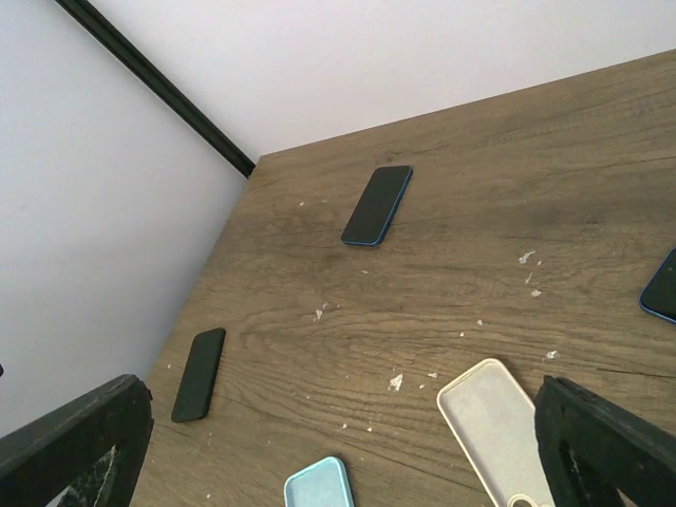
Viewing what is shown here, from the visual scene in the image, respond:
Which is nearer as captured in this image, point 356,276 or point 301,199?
point 356,276

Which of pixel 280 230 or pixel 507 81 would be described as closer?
pixel 507 81

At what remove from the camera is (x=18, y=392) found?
0.650 metres

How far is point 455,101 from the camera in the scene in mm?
655

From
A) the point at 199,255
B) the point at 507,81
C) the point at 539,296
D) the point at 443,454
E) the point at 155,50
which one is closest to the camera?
the point at 443,454

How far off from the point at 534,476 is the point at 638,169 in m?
0.327

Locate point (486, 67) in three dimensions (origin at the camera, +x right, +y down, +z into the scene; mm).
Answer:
(216, -267, 586)

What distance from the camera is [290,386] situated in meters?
0.538

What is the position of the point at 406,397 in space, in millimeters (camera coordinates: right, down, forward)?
(75, 155, 441)

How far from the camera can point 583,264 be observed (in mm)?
409

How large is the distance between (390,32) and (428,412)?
508mm

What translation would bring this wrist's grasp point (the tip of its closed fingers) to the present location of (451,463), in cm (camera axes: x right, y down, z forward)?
(10.6, 16.1, 28.5)

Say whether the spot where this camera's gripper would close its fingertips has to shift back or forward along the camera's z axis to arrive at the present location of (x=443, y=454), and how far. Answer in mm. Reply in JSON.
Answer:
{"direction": "forward", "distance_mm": 293}

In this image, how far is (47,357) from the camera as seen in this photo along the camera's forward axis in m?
0.679

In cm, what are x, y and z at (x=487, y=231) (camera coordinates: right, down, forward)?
(18.2, -2.6, 49.5)

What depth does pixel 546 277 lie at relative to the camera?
0.424 meters

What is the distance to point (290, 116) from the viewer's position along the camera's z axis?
31.98 inches

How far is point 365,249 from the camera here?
0.595 metres

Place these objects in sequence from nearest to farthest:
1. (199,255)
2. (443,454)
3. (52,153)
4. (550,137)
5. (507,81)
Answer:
(443,454), (550,137), (507,81), (52,153), (199,255)

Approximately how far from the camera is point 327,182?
743 millimetres

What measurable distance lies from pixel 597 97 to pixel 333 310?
432 millimetres

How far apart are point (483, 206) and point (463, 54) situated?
0.232 metres

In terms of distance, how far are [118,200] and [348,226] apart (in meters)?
0.456

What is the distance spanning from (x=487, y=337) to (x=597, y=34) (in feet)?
1.311

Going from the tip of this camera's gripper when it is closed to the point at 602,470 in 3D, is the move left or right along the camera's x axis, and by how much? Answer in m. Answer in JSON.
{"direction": "right", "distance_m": 0.046}

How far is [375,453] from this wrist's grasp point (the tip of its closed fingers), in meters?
0.376

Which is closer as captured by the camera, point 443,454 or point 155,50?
point 443,454
